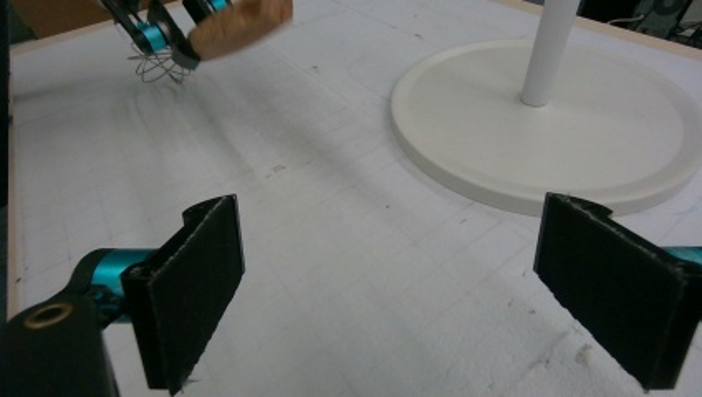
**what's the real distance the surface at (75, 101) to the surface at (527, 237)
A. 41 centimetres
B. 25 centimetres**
A

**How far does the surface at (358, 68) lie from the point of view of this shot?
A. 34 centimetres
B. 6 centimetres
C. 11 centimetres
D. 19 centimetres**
A

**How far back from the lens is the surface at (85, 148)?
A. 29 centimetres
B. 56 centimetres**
A

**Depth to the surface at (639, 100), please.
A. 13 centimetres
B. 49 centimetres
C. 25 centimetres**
C

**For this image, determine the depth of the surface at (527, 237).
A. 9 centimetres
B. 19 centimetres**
B

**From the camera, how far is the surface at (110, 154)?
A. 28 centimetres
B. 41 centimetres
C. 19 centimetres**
A

